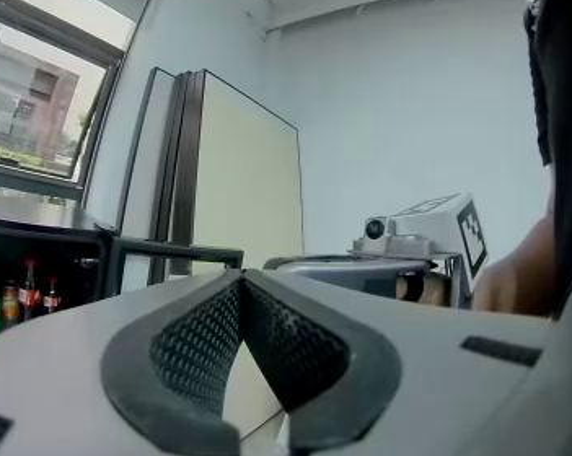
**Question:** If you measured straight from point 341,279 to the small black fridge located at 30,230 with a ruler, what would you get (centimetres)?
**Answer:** Approx. 65.0 centimetres

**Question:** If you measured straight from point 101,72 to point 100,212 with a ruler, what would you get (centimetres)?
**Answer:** Approx. 88.7 centimetres

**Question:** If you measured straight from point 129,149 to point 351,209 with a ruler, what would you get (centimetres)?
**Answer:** Approx. 128.7 centimetres

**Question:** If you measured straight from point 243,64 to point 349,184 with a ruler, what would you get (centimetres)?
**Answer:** Approx. 117.3 centimetres

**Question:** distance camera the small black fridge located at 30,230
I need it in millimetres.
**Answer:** Approx. 395 millimetres

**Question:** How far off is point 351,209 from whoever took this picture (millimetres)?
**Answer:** Approx. 1508 millimetres

